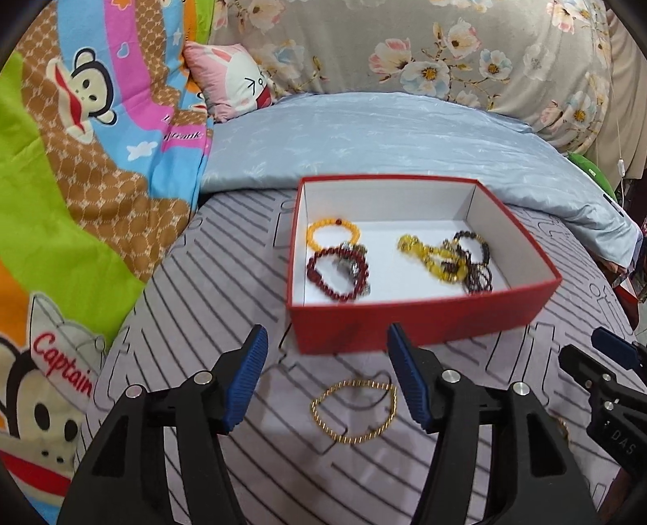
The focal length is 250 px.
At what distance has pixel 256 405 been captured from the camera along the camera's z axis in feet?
0.514

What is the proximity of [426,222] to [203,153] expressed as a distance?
41.5 centimetres

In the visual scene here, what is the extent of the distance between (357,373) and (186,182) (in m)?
0.371

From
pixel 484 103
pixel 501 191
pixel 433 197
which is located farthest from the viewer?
pixel 484 103

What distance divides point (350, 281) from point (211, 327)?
0.137m

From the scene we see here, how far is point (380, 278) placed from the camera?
24.2 cm

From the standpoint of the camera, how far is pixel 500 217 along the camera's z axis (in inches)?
9.21

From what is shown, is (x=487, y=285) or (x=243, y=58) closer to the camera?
(x=487, y=285)

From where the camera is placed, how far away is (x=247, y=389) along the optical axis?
0.084m

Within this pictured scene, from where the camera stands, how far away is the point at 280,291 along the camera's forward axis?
23.6cm

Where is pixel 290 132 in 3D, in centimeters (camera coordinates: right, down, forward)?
(-7.4, -29.0, 51.1)

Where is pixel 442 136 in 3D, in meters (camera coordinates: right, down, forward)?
(0.289, -0.307, 0.514)

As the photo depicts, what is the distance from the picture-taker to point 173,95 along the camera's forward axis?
1.524ft

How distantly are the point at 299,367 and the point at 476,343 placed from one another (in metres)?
0.150

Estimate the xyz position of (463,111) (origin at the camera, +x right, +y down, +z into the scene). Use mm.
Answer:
(565, -612, 773)

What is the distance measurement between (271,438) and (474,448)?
0.467ft

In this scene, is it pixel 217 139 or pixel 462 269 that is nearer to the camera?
pixel 462 269

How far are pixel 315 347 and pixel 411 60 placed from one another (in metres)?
1.113

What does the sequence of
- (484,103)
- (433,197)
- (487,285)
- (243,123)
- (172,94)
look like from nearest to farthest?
(487,285) < (433,197) < (172,94) < (243,123) < (484,103)

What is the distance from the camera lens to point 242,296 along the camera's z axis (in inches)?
9.15

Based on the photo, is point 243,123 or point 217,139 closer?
point 217,139

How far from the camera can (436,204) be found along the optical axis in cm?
29.7

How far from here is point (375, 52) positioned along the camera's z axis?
0.742 metres
